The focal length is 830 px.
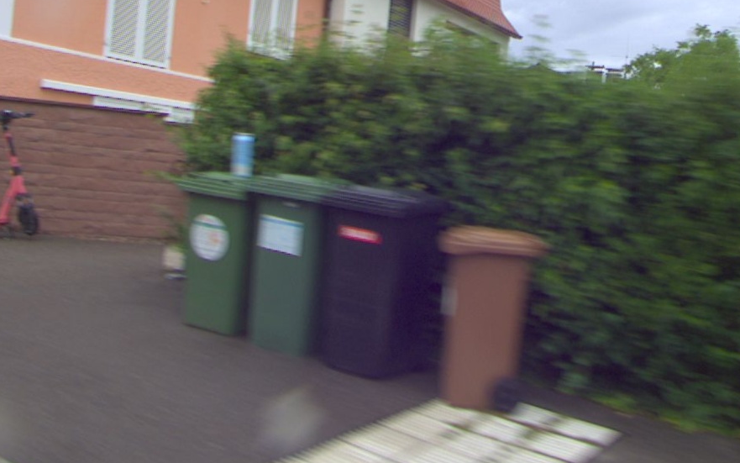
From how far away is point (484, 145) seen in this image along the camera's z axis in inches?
208

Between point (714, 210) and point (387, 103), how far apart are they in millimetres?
2350

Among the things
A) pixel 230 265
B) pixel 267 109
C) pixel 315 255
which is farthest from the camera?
pixel 267 109

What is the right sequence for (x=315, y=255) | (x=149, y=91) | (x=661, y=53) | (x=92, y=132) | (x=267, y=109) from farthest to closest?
(x=661, y=53) > (x=149, y=91) > (x=92, y=132) > (x=267, y=109) > (x=315, y=255)

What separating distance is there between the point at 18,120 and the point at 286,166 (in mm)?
4607

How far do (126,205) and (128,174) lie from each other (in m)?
0.33

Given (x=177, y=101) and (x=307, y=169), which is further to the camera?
(x=177, y=101)

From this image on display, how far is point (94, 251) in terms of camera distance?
8.39 meters

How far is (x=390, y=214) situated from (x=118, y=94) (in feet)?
35.4

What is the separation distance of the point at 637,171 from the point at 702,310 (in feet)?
2.74

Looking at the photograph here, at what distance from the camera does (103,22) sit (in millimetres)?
14059

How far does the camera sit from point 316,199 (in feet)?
16.3

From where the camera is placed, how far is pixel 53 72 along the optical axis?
44.0 feet

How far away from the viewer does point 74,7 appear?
13579mm

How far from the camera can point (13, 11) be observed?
12.8 m

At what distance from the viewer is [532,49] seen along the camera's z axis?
5.22m

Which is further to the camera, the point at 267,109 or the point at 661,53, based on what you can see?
the point at 661,53

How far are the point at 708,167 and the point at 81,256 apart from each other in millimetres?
5751

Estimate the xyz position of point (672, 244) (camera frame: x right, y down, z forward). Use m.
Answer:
(1.75, 0.07, 4.67)

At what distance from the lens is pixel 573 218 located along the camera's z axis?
4799 mm

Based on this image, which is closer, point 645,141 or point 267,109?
point 645,141

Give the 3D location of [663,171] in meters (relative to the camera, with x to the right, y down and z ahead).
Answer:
(1.69, -0.32, 4.59)

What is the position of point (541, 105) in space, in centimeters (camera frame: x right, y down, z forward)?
(106, -74, 498)
